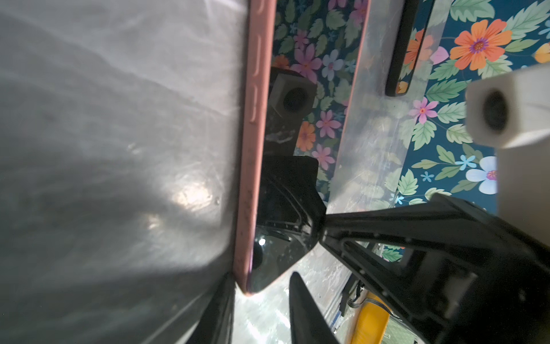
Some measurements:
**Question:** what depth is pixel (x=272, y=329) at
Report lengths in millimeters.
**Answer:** Approx. 156 mm.

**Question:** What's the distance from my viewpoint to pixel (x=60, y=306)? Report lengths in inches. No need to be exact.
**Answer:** Approx. 2 in.

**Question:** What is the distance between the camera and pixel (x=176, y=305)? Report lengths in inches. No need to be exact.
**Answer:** Approx. 3 in.

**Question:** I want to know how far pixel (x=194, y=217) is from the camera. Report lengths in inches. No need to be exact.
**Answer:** Approx. 3 in.

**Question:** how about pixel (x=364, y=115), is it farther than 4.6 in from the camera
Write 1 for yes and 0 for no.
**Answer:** 1

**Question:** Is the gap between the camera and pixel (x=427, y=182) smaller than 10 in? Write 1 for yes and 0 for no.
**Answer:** 0

